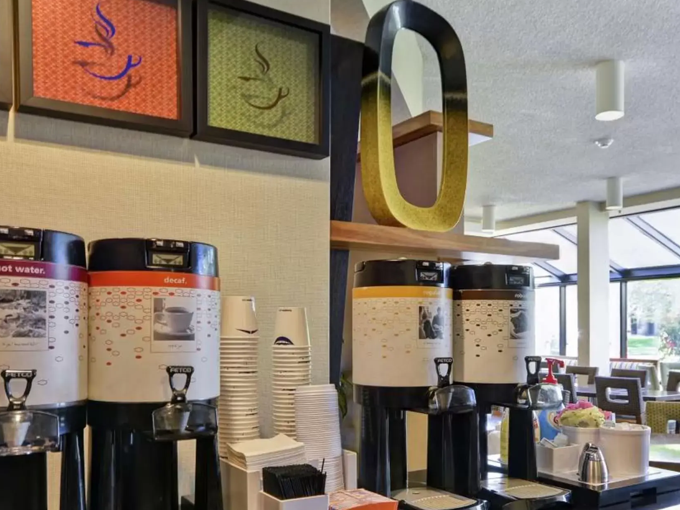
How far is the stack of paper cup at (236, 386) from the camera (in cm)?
109.1
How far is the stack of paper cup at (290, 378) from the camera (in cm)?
117.1
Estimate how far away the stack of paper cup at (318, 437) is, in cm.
112.9
